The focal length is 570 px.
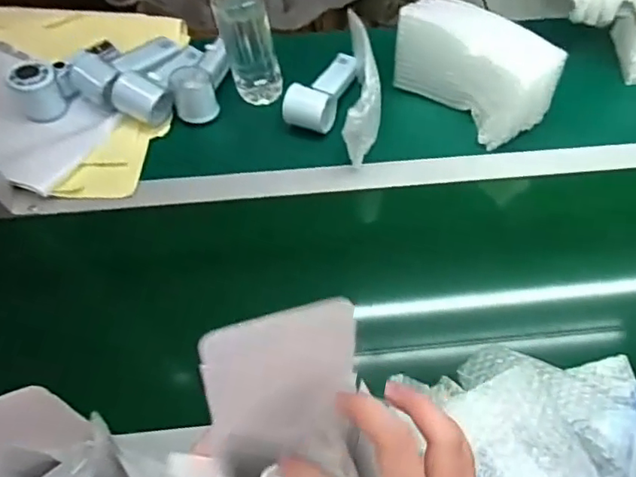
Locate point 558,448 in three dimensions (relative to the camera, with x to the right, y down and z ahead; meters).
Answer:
(0.175, 0.152, 0.374)

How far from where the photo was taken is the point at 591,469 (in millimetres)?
367

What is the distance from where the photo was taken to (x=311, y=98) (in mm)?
807

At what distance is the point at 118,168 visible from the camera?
2.792 feet

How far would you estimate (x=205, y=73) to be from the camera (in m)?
0.856

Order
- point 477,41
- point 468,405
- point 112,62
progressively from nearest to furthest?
point 468,405, point 477,41, point 112,62

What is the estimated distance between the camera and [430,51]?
77.0 centimetres

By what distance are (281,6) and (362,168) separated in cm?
96.7

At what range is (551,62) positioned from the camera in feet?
2.289

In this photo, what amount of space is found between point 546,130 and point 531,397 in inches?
27.44

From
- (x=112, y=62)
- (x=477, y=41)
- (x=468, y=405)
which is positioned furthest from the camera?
(x=112, y=62)

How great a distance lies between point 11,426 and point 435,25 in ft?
2.052

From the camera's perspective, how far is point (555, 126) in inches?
37.90

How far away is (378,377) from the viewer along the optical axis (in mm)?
548

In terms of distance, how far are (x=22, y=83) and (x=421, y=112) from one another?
0.532m

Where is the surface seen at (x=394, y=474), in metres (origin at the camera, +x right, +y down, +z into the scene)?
(0.035, 0.106, 0.242)

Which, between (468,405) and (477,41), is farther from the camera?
(477,41)

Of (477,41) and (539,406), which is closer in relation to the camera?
(539,406)

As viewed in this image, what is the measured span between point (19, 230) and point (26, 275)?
0.063 metres

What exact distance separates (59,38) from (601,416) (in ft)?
3.094

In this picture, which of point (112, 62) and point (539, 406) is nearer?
point (539, 406)

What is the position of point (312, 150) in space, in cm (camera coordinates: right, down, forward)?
(0.1, -13.4, 92.9)

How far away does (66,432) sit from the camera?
41.6 cm
